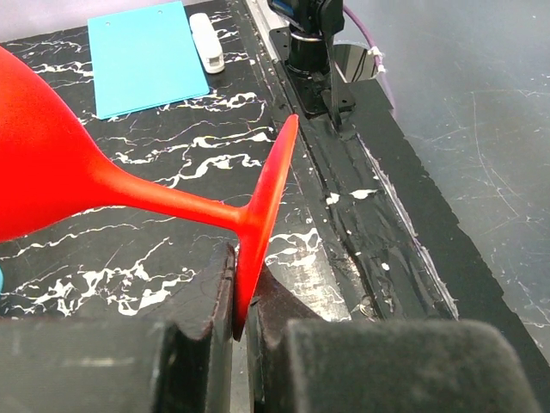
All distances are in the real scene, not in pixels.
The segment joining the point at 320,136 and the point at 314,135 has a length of 0.8cm.
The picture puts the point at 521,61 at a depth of 56.1cm.
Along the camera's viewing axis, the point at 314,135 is 48.4cm out.
